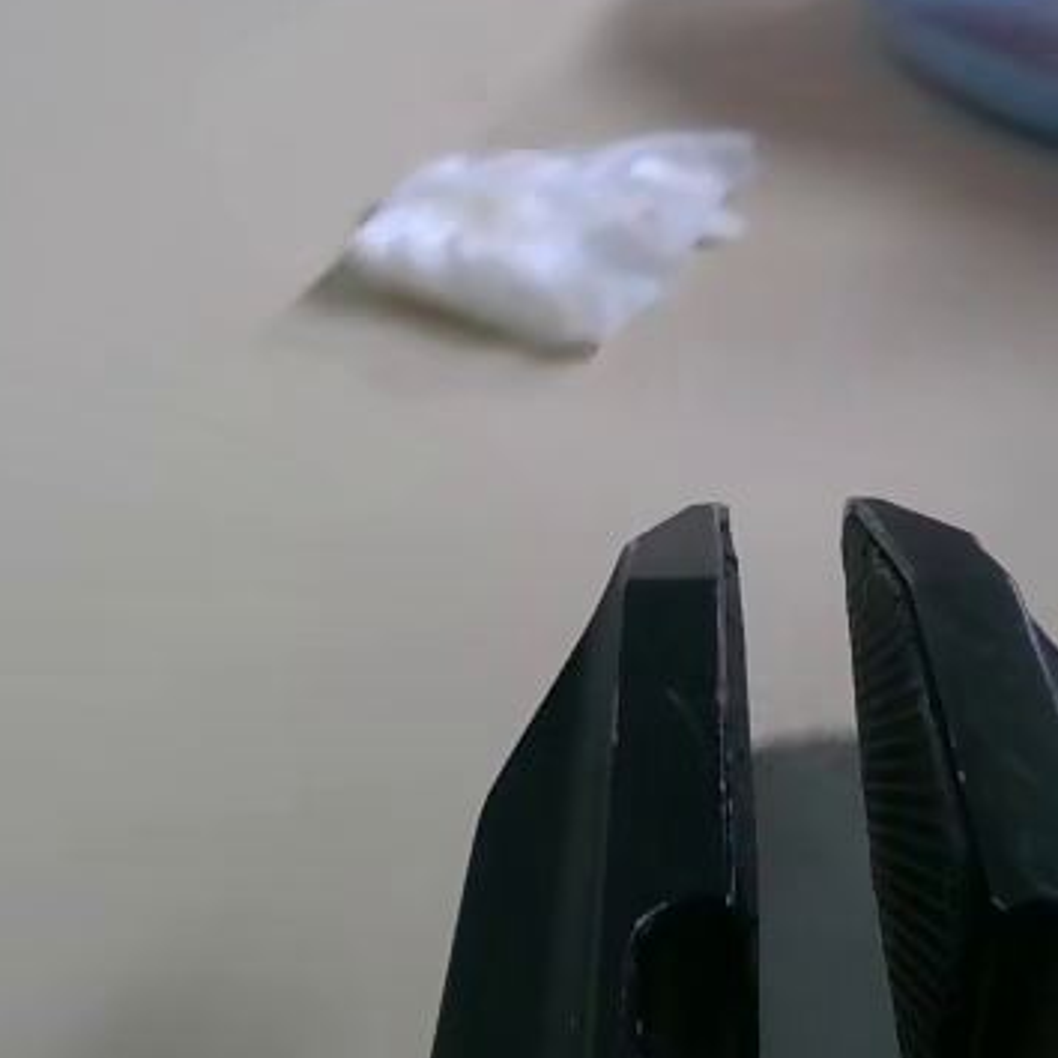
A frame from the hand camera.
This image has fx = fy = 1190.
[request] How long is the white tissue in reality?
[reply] 95 millimetres
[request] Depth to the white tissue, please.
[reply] 274 millimetres
